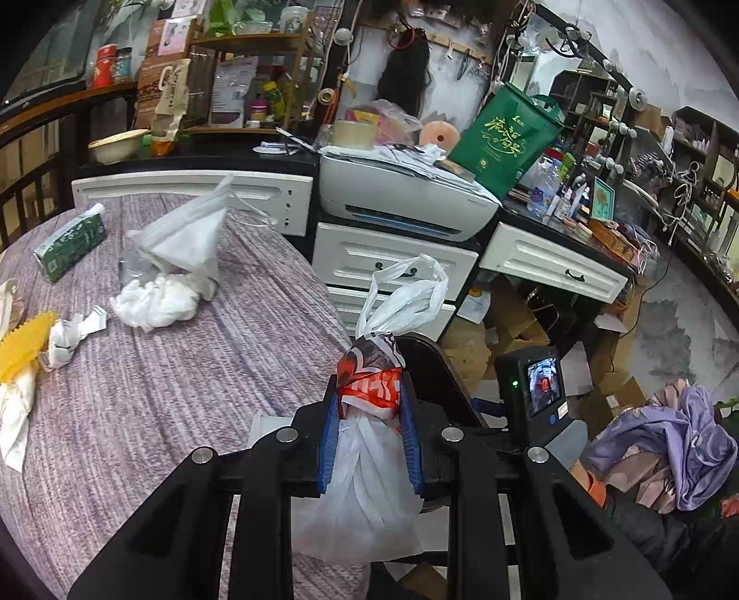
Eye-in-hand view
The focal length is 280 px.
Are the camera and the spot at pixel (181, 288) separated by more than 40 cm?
nope

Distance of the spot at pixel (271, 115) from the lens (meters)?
approximately 0.677 m

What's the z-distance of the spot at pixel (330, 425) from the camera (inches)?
approximately 3.5 in

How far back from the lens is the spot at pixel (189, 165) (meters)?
approximately 0.496 m

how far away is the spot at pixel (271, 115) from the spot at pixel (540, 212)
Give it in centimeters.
approximately 87.2 cm

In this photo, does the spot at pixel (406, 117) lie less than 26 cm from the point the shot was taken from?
nope

